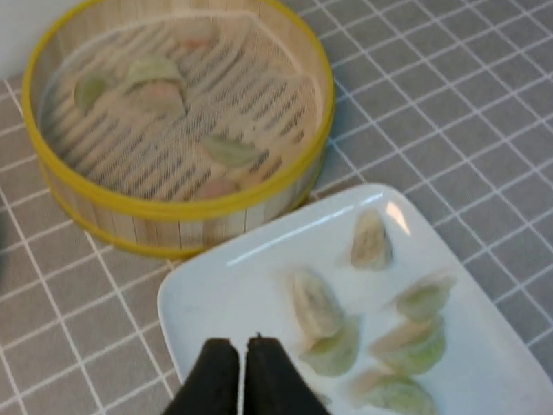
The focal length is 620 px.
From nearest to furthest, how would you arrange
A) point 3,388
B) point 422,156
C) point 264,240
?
1. point 3,388
2. point 264,240
3. point 422,156

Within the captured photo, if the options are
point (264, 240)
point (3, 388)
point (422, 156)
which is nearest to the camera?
point (3, 388)

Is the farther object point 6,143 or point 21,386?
point 6,143

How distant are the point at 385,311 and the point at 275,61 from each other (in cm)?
25.4

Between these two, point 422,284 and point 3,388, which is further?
point 422,284

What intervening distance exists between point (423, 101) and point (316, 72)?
0.14m

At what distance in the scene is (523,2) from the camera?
0.75 meters

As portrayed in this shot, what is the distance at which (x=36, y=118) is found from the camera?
49.4 cm

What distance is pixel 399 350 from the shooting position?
457 mm

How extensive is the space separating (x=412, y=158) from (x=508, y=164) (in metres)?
0.09

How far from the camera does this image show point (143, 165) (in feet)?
1.68

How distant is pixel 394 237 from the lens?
0.52 meters

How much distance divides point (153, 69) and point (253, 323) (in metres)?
0.24

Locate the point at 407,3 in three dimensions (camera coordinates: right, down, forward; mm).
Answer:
(147, -231, 731)

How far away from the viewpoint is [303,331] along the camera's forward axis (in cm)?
46.9

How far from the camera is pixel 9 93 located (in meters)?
0.58

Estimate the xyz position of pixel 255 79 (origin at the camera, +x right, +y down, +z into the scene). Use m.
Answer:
(-0.020, -0.118, 0.578)

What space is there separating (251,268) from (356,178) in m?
0.14

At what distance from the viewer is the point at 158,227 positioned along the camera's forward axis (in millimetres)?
463

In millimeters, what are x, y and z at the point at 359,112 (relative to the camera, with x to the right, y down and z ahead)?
(81, -93, 623)

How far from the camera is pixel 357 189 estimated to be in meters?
0.53

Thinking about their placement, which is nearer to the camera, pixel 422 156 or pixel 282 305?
pixel 282 305

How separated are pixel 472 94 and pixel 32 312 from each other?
1.539ft
